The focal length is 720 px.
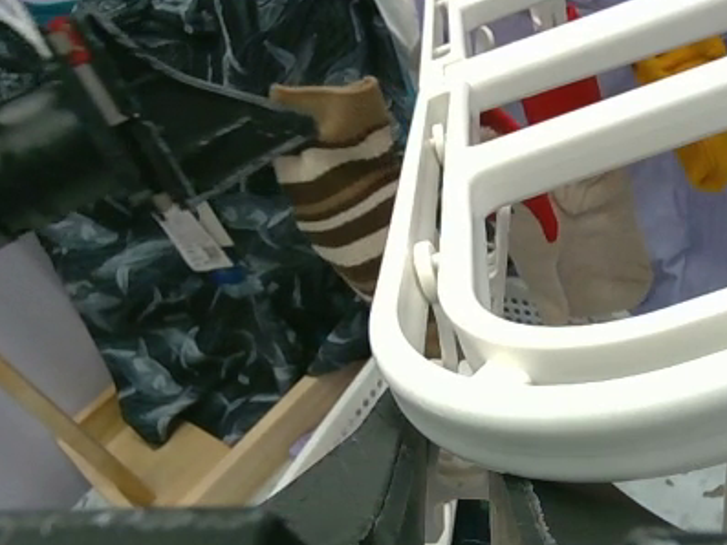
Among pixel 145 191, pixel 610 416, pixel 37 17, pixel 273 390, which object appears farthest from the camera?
pixel 273 390

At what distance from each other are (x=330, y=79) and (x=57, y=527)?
1.762 ft

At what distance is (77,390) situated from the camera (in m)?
0.852

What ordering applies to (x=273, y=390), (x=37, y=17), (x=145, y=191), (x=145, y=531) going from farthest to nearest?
(x=273, y=390)
(x=37, y=17)
(x=145, y=191)
(x=145, y=531)

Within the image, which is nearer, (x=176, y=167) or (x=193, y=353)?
(x=176, y=167)

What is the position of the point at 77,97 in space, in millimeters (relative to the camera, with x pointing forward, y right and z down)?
(341, -124, -77)

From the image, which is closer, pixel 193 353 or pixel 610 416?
pixel 610 416

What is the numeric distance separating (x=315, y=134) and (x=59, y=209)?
0.430 ft

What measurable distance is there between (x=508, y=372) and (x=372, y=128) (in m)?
0.316

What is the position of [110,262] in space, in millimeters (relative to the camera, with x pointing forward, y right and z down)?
(765, -251, -9)

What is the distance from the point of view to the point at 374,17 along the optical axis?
0.530 metres

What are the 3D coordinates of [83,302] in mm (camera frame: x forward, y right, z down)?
(807, -293, 33)

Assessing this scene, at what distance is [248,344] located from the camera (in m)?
0.789

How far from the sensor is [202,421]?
82.4cm

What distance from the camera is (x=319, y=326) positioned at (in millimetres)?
729

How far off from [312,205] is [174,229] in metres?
0.315

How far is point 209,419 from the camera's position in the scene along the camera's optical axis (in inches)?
32.28

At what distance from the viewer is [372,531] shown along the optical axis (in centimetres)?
7.1

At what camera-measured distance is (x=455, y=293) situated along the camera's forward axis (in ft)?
0.408

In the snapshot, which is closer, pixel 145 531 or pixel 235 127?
pixel 145 531

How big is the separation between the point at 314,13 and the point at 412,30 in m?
0.077

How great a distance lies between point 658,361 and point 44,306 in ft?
2.652

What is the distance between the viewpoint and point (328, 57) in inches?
21.16
